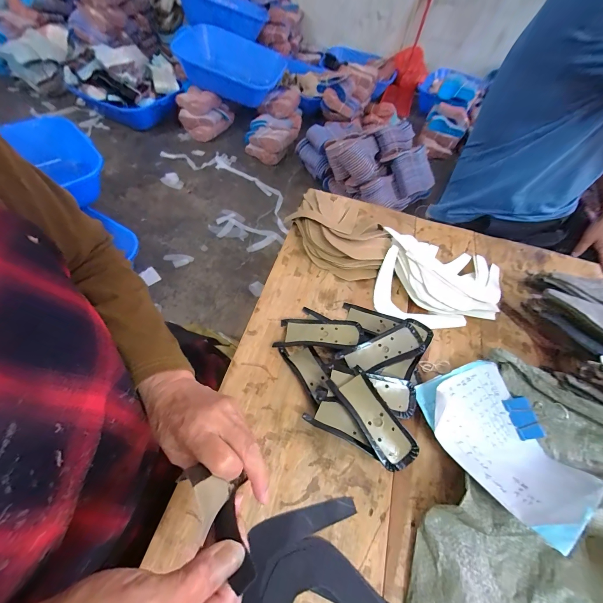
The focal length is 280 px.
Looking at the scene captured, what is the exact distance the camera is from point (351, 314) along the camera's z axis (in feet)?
1.46

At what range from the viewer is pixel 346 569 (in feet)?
0.94

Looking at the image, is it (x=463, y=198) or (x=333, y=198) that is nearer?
(x=333, y=198)

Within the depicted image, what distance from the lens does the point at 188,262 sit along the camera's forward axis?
1332 millimetres

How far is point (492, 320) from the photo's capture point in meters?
0.47

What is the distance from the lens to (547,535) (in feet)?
0.85

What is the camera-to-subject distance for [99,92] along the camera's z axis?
1.58 metres

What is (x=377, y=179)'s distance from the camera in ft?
4.95

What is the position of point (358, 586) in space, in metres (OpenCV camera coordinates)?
(0.056, 0.282, 0.279)

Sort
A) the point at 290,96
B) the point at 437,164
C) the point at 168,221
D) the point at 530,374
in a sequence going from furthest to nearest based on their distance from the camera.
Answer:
the point at 437,164
the point at 290,96
the point at 168,221
the point at 530,374

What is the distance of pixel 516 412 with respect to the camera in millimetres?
375

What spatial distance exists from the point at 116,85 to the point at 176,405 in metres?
2.07

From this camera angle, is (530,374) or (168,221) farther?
(168,221)

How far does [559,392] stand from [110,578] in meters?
0.52

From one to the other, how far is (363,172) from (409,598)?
5.123 feet

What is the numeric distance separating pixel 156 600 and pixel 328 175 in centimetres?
176.0

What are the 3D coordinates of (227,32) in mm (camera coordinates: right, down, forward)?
(-482, -1748, 1830)

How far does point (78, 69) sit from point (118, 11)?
658 mm

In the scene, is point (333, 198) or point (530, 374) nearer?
point (530, 374)

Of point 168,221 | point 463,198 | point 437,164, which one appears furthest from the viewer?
point 437,164

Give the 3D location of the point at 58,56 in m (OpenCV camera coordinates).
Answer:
(-1.500, -1.512, 1.738)

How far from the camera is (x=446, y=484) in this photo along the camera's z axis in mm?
339

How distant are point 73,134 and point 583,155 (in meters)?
1.68
